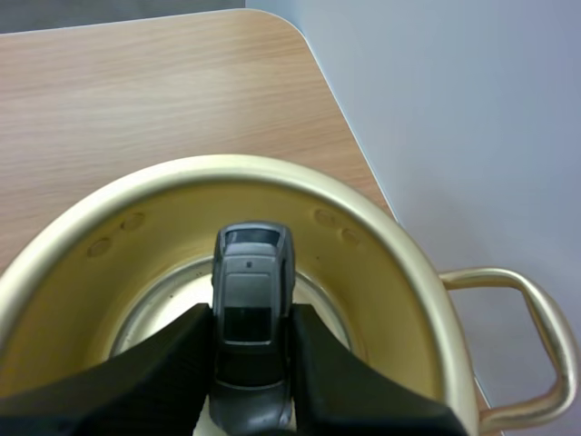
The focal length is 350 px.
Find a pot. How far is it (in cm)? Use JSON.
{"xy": [120, 265], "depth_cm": 15.6}
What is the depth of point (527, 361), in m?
0.153
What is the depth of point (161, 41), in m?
0.257
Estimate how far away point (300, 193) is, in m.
0.142
